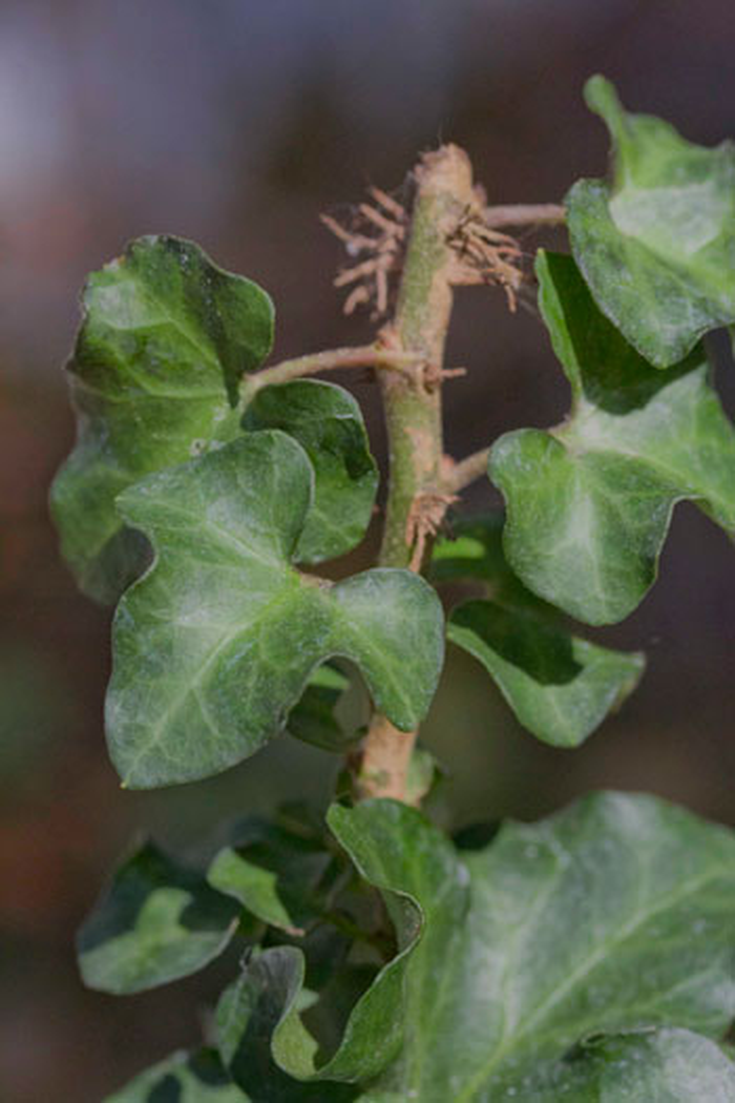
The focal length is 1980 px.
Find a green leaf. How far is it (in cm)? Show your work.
Position in the image: (148, 389)
Opposite edges: (80, 583), (198, 251)
Apparent size = √((198 − 80)² + (583 − 251)²) = 352 px
Actual size ≈ 3.3 cm
Depth = focal length × actual size ÷ apparent size = 1980 × 3.3 ÷ 352 = 18.6 cm
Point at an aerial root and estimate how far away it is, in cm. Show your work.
Position in the image: (372, 251)
Opposite edges: (372, 316), (376, 188)
Apparent size = √((376 − 372)² + (316 − 188)²) = 128 px
Actual size ≈ 1.2 cm
Depth = focal length × actual size ÷ apparent size = 1980 × 1.2 ÷ 128 = 18.6 cm
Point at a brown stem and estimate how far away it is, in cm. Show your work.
Position in the image: (414, 410)
Opposite edges: (383, 795), (446, 146)
Apparent size = √((446 − 383)² + (795 − 146)²) = 652 px
Actual size ≈ 6.0 cm
Depth = focal length × actual size ÷ apparent size = 1980 × 6.0 ÷ 652 = 18.2 cm
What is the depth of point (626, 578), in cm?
17.5
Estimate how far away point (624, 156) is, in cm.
19.0
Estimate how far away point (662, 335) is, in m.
0.178
